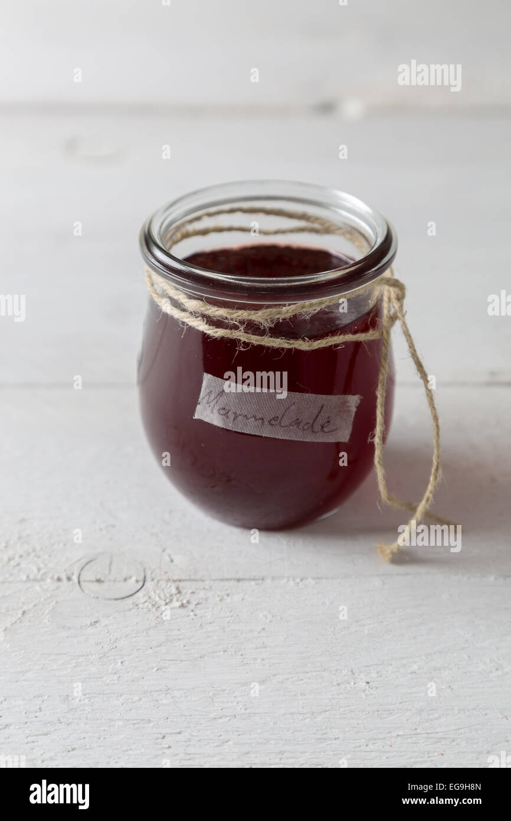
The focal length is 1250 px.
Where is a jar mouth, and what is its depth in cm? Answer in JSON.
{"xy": [267, 204], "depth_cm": 37.0}
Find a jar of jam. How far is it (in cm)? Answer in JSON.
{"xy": [283, 380], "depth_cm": 32.0}
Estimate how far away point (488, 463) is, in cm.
39.7
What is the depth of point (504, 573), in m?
0.355
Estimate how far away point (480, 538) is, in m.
0.367
